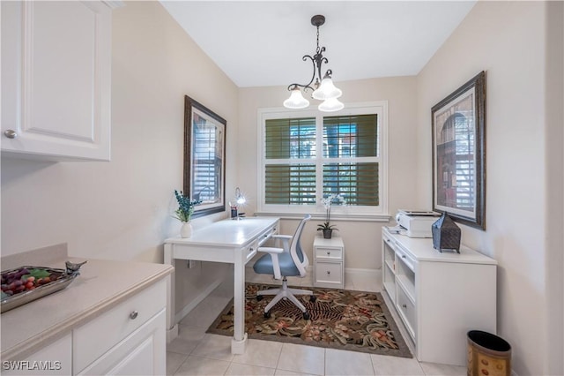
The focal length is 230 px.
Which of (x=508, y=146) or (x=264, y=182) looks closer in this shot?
(x=508, y=146)

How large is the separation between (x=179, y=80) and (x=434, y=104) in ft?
8.78

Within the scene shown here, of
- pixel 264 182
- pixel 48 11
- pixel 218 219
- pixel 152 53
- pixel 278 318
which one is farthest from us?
pixel 264 182

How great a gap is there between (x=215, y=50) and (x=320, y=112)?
1567 mm

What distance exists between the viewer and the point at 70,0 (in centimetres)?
93

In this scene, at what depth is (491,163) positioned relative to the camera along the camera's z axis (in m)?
1.70

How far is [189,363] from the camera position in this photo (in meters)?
1.64

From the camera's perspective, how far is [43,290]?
2.57ft

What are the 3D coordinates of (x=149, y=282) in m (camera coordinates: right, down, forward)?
(-0.55, 0.39, 0.97)

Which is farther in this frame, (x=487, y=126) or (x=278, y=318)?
(x=278, y=318)

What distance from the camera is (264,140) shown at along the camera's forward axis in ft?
11.5

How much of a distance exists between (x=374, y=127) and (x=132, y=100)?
2822 millimetres

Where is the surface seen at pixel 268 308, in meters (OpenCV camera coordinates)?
(-0.13, 1.15, 2.23)

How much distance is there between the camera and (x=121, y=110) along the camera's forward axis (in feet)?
4.98

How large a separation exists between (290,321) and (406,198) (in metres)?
2.15

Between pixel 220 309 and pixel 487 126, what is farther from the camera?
pixel 220 309

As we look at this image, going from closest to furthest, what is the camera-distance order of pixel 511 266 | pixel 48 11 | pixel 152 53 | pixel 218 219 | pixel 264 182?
pixel 48 11 → pixel 511 266 → pixel 152 53 → pixel 218 219 → pixel 264 182

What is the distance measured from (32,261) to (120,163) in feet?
2.26

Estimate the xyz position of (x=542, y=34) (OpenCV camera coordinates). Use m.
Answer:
(1.47, -0.86, 1.31)

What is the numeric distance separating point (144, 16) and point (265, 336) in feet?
8.67

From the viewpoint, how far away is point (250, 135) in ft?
11.5

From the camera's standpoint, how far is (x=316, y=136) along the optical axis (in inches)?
132

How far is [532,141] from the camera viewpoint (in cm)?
137
